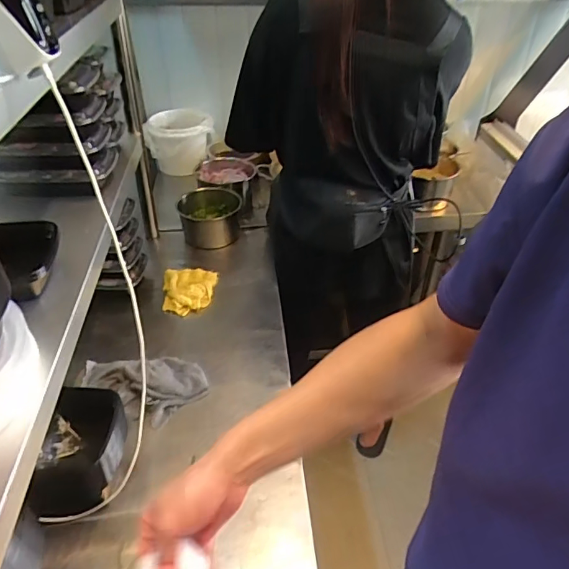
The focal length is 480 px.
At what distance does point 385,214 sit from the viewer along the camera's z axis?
100.9 centimetres

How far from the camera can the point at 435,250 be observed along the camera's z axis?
1417 mm

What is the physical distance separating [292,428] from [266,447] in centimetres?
3.0

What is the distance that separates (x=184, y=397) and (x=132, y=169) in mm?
513

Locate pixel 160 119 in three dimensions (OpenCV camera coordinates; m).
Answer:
(-0.340, -0.452, 1.328)

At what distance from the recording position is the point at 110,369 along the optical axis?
0.904m

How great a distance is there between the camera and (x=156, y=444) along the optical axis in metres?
0.810

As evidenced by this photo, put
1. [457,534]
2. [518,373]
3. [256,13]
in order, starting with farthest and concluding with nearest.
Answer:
[256,13] > [457,534] > [518,373]

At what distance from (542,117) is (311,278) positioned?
982 millimetres

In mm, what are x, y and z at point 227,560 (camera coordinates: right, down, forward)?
(-76, 370, 650)

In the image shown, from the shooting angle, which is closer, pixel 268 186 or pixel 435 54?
pixel 435 54

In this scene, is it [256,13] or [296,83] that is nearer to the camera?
[296,83]

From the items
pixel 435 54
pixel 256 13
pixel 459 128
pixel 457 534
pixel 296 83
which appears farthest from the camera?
pixel 459 128

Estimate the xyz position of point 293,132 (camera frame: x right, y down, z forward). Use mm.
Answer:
(19, -322, 1028)

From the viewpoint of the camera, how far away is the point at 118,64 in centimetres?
85.2

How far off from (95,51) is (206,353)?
1.828 feet

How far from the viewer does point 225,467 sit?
17.56 inches

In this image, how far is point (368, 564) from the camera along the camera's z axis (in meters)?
1.288

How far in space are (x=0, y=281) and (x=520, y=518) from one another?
1.676ft

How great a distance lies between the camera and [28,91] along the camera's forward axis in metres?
0.499

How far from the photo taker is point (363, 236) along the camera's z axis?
3.303ft

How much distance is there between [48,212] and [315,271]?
565 mm

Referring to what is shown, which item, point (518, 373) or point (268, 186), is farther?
point (268, 186)
